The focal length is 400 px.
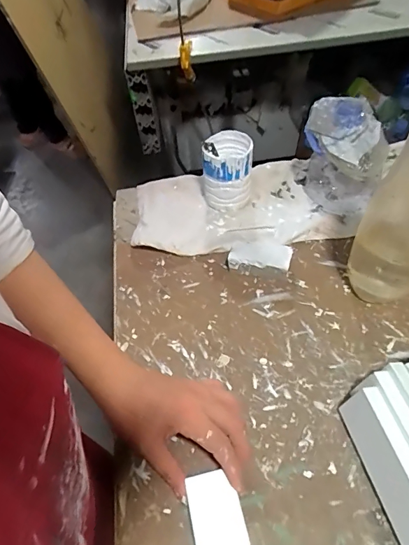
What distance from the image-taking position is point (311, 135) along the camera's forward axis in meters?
0.521

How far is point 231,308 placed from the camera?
1.500ft

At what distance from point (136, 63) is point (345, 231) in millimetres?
825

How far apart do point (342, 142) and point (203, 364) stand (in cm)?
30.7

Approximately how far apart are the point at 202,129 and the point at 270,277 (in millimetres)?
1167

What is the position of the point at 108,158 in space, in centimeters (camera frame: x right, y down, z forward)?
(-46.0, -54.3, 193.1)

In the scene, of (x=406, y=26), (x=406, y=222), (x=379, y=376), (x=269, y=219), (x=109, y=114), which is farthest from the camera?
(x=109, y=114)

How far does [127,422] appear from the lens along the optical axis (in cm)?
33.7

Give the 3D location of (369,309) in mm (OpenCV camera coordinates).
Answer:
(182, 41, 441)

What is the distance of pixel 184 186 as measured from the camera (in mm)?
622

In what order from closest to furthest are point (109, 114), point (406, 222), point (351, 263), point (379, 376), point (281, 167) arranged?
point (379, 376)
point (406, 222)
point (351, 263)
point (281, 167)
point (109, 114)

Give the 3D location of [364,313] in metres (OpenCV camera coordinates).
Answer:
(0.176, 0.045, 0.439)

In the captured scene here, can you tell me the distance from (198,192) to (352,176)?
0.720ft

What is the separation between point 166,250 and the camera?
515 mm

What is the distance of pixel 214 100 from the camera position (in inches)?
64.92

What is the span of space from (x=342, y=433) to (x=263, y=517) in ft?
0.328

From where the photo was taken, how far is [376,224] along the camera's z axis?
410 mm

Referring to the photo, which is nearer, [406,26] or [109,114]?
[406,26]

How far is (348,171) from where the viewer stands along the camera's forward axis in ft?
1.653

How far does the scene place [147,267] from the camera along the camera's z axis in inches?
20.11

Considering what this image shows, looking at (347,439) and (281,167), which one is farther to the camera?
(281,167)

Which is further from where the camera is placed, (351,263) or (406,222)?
(351,263)

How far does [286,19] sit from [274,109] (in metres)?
0.454
